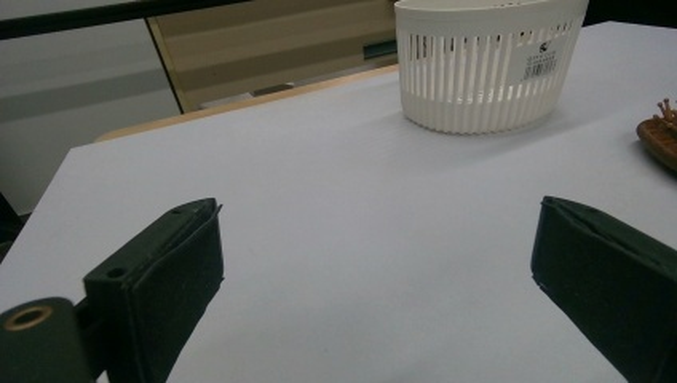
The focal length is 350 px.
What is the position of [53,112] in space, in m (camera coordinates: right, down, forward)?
(-0.984, -0.273, 1.184)

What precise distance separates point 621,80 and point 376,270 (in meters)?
0.37

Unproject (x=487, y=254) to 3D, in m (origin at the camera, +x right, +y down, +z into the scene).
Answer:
(0.081, 0.034, 0.188)

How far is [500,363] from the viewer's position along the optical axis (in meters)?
0.14

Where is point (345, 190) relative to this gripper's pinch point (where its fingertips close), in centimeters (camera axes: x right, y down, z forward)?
(-0.5, -0.8, 14.0)

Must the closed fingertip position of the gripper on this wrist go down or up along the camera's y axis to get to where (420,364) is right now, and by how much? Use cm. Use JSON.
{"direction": "down", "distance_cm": 6.5}

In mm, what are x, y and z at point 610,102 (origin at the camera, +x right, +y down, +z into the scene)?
(258, -84, 326)

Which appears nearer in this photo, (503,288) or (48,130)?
(503,288)

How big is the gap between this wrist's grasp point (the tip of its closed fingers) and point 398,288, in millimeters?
79

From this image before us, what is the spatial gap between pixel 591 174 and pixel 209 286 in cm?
25.8

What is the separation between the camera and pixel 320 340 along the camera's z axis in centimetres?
15.7

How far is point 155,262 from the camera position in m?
0.07

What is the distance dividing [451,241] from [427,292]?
1.59 inches

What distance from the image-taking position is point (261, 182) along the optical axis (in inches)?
10.84

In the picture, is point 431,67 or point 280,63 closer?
point 431,67

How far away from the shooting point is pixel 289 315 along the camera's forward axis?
17.0 centimetres

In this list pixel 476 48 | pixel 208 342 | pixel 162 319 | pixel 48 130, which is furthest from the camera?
pixel 48 130

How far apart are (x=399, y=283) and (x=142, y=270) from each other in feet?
0.46

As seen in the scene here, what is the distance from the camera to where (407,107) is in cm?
32.6

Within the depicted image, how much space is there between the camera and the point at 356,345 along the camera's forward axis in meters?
0.15

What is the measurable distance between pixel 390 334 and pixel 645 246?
0.362ft

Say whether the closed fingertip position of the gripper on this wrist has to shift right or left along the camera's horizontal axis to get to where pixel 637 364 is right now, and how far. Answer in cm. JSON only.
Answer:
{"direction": "right", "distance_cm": 4.8}

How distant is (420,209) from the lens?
8.89 inches

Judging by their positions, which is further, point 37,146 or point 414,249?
point 37,146

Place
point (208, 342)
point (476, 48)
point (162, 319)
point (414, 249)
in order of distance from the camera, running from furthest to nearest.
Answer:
point (476, 48) → point (414, 249) → point (208, 342) → point (162, 319)

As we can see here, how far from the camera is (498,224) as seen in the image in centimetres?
20.8

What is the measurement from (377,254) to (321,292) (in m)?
0.04
